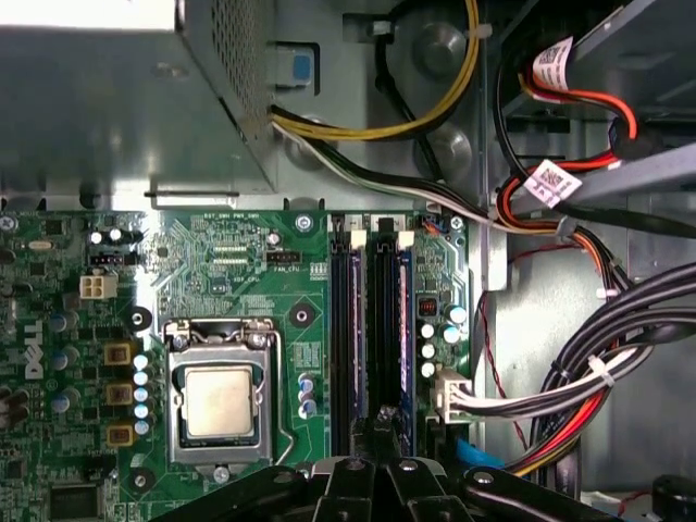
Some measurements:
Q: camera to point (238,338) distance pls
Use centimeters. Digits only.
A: 19.7
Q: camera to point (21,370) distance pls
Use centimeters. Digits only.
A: 19.3
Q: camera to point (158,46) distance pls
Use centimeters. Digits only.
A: 6.5
